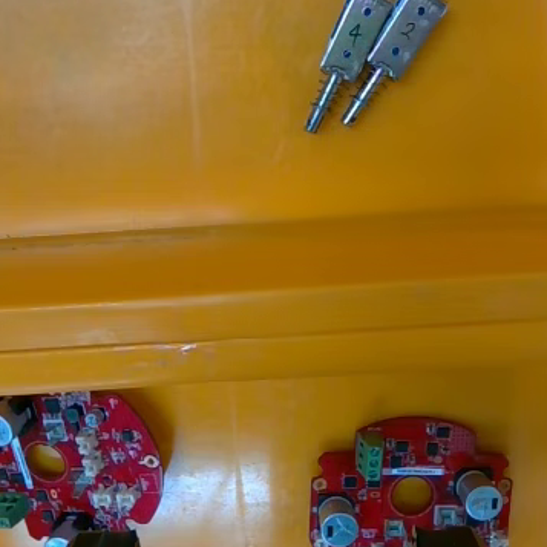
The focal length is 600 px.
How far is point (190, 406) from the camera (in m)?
0.265
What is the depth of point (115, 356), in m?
0.186
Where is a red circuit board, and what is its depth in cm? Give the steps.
Pixel: (382, 546)
Edge pixels: (313, 544), (505, 460)
Size in the image = √((505 − 313)² + (544 − 460)²) = 210 px
True size ≈ 9.4 cm
Depth = focal length × true size / size in the image = 600 × 9.4 / 210 = 26.9 cm
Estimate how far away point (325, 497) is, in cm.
26.8
